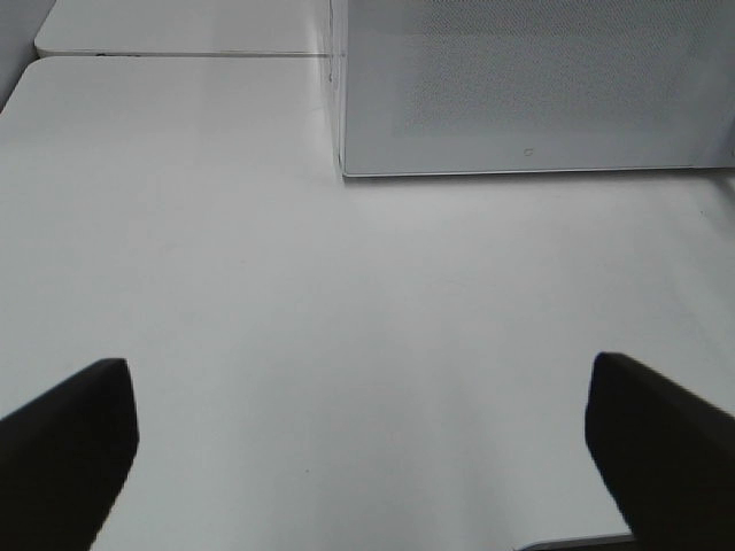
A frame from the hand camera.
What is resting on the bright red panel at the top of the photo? The panel is grey, not red.
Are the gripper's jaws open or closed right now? The gripper is open.
am i right that pixel [173, 208] is further from camera than pixel [121, 344]
(Y/N) Y.
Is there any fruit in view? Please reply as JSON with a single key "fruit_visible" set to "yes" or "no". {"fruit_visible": "no"}
Looking at this photo, what's the depth of pixel [309, 111]? 60.7 centimetres.
What's the depth to the spot at [530, 79]? 46.1 centimetres.
Find the depth of pixel [621, 78]. 46.9 centimetres.
